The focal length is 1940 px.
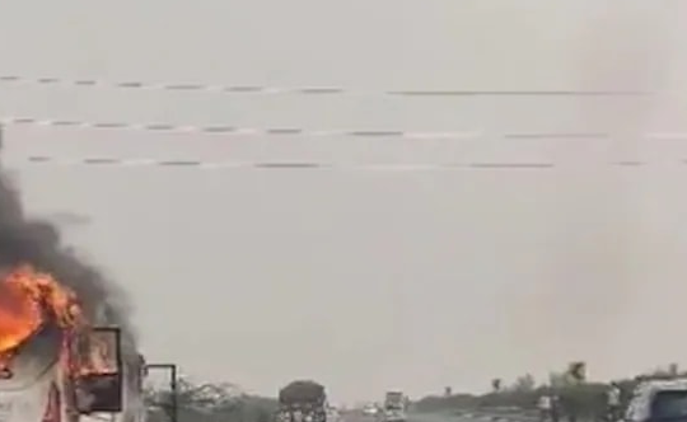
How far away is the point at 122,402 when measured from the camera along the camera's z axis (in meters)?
25.8

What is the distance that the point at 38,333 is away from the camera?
75.2 ft

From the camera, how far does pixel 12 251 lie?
24555mm

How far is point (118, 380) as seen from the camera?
24832 mm

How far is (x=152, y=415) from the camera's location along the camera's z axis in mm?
29841

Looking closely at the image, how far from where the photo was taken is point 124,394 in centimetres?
2607

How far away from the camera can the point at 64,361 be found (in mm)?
23203

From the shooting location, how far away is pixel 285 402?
253 ft

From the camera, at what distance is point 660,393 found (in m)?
29.8

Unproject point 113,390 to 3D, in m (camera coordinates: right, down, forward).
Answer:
(-2.92, 2.29, 24.60)
